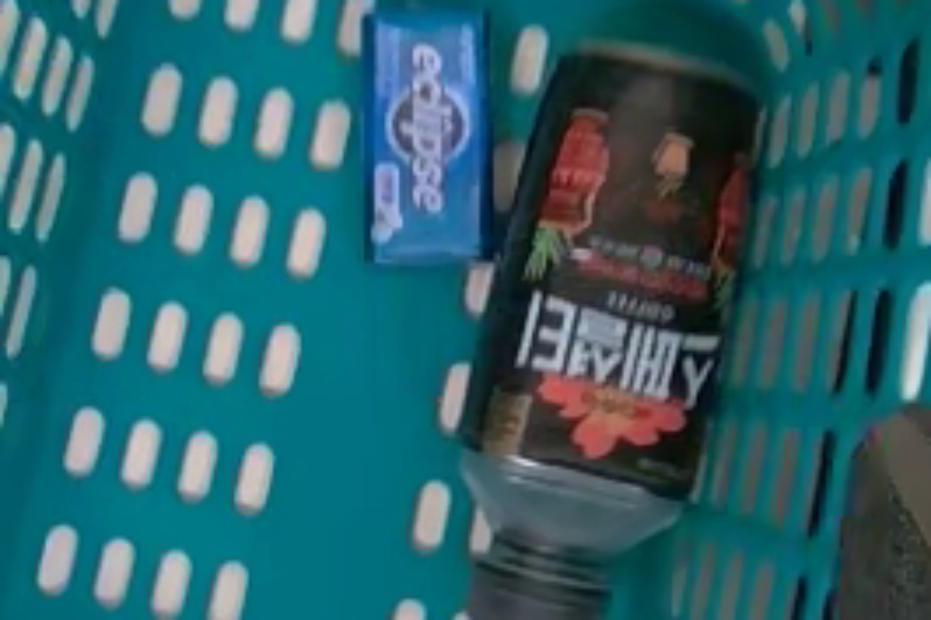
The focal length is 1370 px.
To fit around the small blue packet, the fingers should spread 0.036 m.
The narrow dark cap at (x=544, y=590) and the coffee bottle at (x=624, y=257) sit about 0.093 m from each other.
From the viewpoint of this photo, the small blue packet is 0.401 m away.
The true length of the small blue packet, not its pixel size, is 0.075 m.
